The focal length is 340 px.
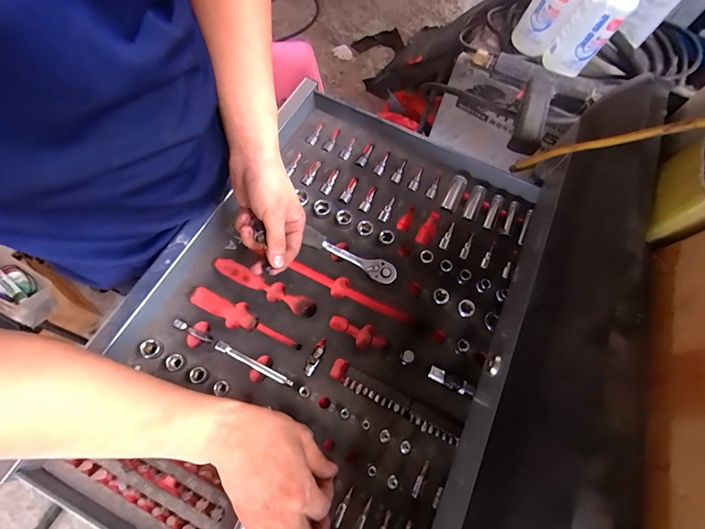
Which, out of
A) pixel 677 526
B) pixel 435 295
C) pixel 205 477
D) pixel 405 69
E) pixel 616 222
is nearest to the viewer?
pixel 677 526

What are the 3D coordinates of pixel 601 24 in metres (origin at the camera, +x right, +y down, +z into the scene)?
(0.369, -0.355, 0.497)

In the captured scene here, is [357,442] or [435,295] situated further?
[435,295]

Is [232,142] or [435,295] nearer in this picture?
[232,142]

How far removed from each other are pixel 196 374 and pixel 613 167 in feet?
1.60

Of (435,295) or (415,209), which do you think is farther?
(415,209)

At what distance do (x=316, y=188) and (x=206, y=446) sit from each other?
343 mm

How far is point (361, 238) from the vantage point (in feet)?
1.52

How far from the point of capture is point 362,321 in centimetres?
42.6

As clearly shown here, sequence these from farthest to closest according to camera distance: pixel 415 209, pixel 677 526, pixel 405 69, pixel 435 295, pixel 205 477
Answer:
pixel 405 69, pixel 415 209, pixel 435 295, pixel 205 477, pixel 677 526

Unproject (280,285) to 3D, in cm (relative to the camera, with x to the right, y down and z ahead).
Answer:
(-9.3, 2.7, 43.3)

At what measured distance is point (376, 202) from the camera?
0.49 metres

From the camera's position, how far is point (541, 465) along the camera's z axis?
241 millimetres

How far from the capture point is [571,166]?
0.38 m

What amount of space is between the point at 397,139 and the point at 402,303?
0.857 feet

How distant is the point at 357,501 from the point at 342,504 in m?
0.01

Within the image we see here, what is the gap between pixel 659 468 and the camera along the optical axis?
226 mm

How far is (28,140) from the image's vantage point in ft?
0.69

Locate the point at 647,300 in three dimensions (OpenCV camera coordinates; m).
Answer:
(0.233, 0.029, 0.265)

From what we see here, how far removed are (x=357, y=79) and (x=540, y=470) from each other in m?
1.88

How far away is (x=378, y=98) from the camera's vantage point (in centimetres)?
165.5

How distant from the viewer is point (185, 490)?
1.136ft

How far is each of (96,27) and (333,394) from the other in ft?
1.21
